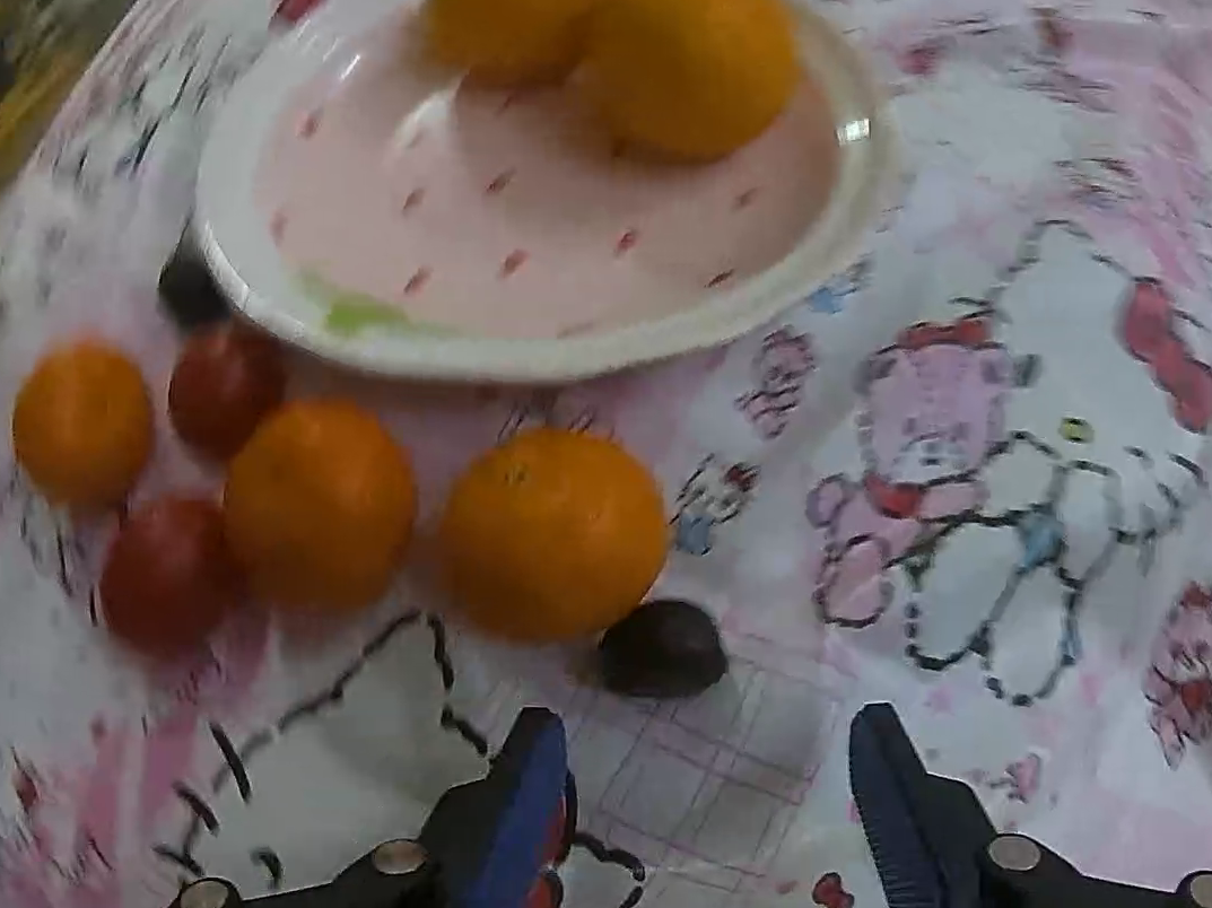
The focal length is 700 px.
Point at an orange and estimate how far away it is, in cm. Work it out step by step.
Pixel: (550, 537)
Opposite edges: (453, 602), (648, 472)
Span in the image = √((648 − 453)² + (602 − 472)²) = 234 px
Actual span ≈ 4.4 cm
Depth = focal length × actual span / span in the image = 700 × 4.4 / 234 = 13.2 cm
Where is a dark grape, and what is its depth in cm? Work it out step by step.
Pixel: (657, 647)
Opposite edges: (593, 655), (723, 644)
Span in the image = √((723 − 593)² + (655 − 644)²) = 130 px
Actual span ≈ 2.5 cm
Depth = focal length × actual span / span in the image = 700 × 2.5 / 130 = 13.5 cm
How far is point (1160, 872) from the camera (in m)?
0.137
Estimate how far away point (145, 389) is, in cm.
13.1
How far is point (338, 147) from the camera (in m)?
0.165
